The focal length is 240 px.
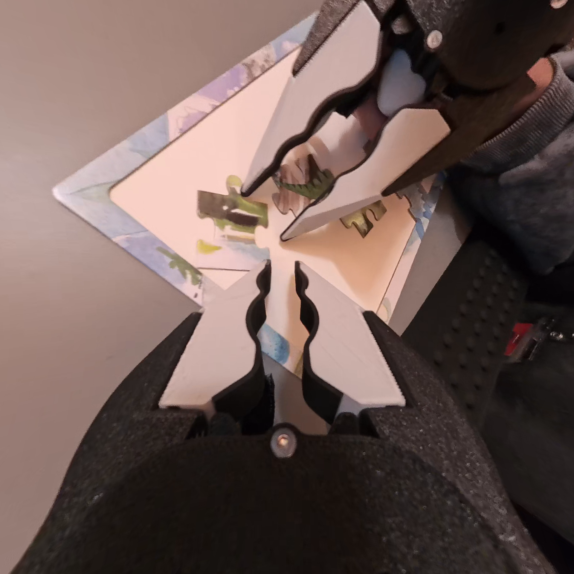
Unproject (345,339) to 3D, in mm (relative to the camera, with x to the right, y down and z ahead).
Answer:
(20, 18, 82)

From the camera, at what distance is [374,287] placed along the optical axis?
0.207 m

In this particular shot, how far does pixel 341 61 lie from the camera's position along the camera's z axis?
0.381 ft

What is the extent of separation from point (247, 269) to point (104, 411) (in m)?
0.102

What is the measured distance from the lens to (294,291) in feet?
0.550

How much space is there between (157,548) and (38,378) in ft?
0.339

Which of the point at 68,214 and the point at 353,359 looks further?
the point at 68,214

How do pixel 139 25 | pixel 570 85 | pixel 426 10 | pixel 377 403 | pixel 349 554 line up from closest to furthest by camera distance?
pixel 349 554 → pixel 377 403 → pixel 426 10 → pixel 139 25 → pixel 570 85

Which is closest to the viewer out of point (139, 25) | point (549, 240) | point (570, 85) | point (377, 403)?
point (377, 403)

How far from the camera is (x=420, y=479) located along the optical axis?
4.6 cm

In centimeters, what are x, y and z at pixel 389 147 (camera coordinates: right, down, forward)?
(5.3, -7.2, 12.5)

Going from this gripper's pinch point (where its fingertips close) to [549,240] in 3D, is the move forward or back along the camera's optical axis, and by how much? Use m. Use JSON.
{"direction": "forward", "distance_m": 0.104}

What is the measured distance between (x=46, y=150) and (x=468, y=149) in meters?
0.201

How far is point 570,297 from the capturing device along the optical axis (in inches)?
11.22

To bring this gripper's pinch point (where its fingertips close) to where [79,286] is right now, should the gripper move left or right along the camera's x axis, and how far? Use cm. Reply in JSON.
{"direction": "left", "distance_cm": 9.6}

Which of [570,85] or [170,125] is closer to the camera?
[170,125]

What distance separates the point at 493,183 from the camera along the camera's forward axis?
24.6 centimetres

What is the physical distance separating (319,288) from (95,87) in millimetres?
155

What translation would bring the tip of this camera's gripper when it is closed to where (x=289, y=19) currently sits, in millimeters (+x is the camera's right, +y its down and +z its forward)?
(2, -208, 47)

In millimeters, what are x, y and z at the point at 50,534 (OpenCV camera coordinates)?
(-42, 44, 43)

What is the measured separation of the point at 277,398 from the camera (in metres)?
0.150

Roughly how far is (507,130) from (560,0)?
0.411 ft

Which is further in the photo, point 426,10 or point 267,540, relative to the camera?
point 426,10

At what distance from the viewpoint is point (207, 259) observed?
141mm

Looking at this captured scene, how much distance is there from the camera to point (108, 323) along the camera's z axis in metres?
0.114

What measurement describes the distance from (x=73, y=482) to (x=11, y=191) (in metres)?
0.123

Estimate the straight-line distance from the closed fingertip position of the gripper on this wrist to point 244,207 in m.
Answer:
0.047
